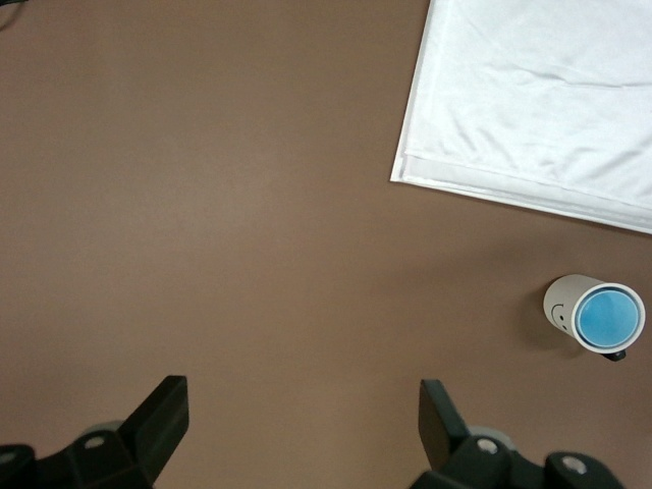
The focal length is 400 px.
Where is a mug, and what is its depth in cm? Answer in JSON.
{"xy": [561, 301], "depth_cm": 55.0}
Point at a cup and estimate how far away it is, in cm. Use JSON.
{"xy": [609, 318], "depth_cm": 51.6}
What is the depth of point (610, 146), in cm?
56.4
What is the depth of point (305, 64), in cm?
56.9
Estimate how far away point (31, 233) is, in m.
0.611
